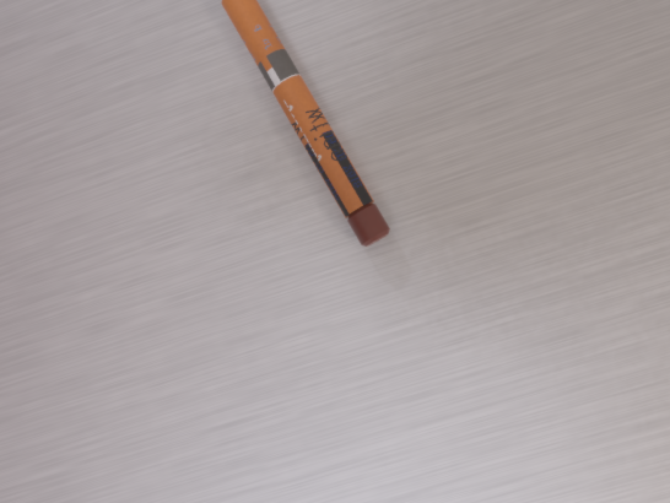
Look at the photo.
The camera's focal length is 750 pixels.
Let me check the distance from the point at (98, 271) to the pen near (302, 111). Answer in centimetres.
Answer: 7.7 centimetres
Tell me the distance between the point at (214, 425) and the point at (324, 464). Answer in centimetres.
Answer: 3.4 centimetres
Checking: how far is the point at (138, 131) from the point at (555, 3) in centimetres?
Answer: 12.3 centimetres
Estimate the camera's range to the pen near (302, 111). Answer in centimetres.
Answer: 20.5 centimetres
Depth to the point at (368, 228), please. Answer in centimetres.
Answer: 20.2 centimetres
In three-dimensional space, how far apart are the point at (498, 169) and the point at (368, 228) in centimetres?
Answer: 4.0 centimetres
